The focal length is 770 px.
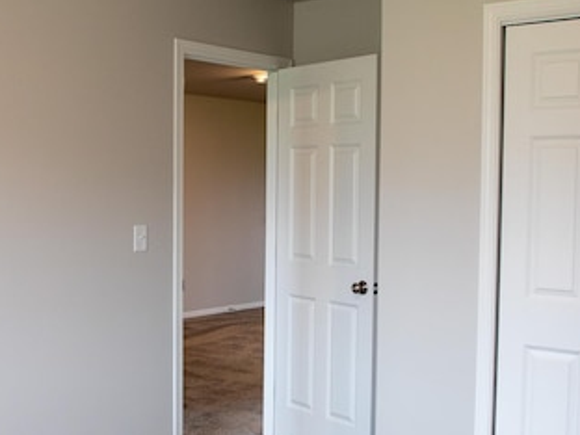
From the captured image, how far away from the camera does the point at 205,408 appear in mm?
4970

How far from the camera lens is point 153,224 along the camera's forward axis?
3.74 metres

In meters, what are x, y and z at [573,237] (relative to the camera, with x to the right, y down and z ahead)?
(1.07, 0.08, 2.99)

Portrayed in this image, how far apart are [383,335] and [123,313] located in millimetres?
1226

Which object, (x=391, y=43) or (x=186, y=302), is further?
(x=186, y=302)

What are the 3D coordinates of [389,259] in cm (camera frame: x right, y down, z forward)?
(43, 18, 336)

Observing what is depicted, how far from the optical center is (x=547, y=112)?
3.03 metres

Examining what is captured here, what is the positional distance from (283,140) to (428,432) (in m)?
1.80

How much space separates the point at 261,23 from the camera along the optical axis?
14.0ft

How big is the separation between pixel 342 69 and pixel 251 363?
297 centimetres

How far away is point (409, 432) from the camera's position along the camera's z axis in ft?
10.9

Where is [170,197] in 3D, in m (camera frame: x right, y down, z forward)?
(-0.60, -0.10, 3.82)

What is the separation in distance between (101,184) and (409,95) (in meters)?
1.43

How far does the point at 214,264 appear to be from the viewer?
337 inches

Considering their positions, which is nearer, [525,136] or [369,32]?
[525,136]

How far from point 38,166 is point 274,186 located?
4.83ft

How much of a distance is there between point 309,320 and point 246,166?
16.2 ft

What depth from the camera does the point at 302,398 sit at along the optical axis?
4.25 m

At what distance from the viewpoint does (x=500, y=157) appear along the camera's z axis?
3.12 meters

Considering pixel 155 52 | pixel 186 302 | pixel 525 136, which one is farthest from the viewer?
pixel 186 302

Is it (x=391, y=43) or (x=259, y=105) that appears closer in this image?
(x=391, y=43)

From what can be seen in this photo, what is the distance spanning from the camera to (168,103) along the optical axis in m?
3.79

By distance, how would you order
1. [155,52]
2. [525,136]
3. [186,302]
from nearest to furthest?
[525,136]
[155,52]
[186,302]
